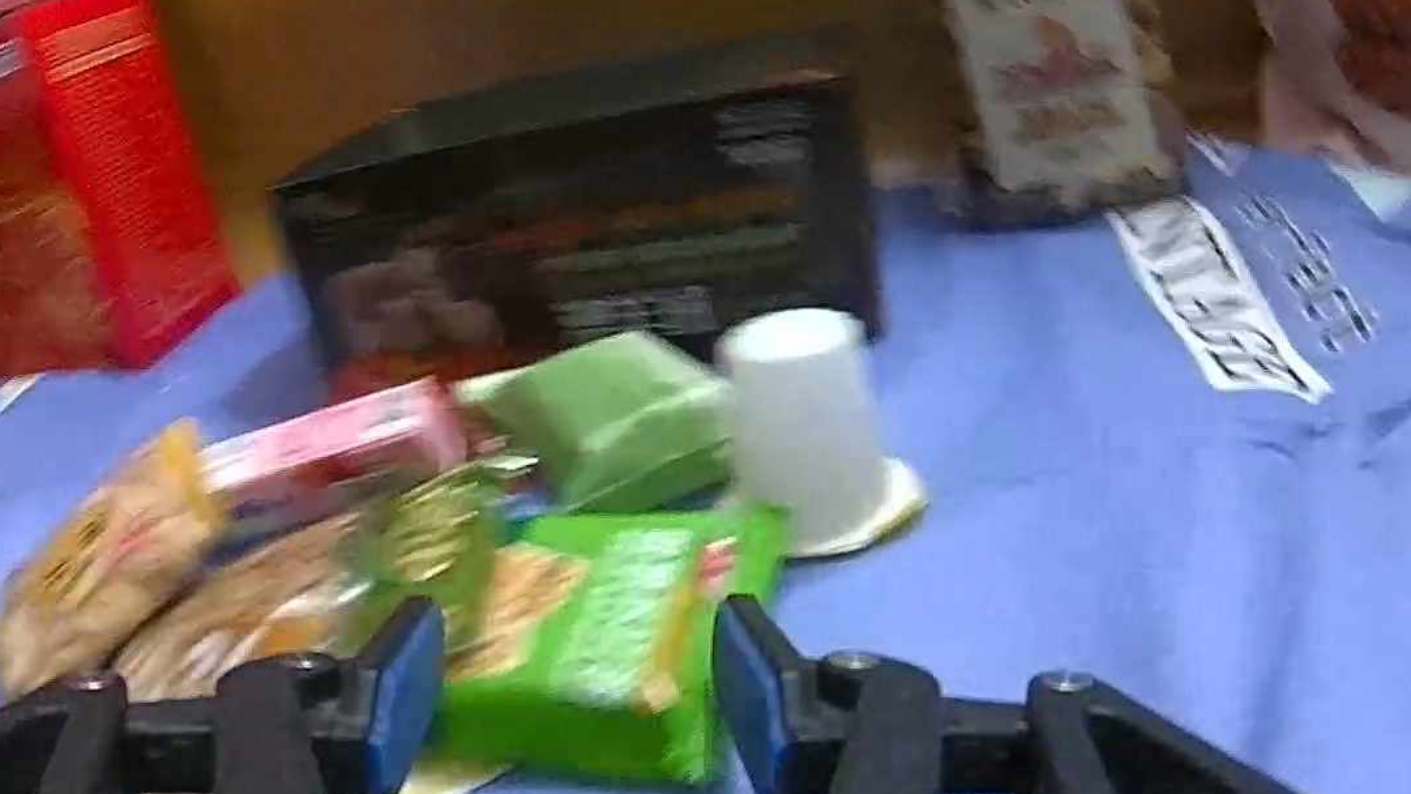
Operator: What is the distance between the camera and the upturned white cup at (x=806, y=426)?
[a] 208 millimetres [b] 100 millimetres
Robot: [a] 208 millimetres
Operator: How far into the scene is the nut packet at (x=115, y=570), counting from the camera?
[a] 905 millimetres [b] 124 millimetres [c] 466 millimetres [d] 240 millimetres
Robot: [d] 240 millimetres
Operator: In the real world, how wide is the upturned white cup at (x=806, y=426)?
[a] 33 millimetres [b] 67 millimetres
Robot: [a] 33 millimetres
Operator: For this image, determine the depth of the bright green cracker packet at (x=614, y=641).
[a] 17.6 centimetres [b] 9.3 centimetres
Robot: [a] 17.6 centimetres
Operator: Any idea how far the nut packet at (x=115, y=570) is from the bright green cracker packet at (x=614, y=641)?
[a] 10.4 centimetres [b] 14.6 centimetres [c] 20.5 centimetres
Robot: [b] 14.6 centimetres
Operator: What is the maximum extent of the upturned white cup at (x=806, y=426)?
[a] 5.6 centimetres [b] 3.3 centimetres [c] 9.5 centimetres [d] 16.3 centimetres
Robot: [a] 5.6 centimetres
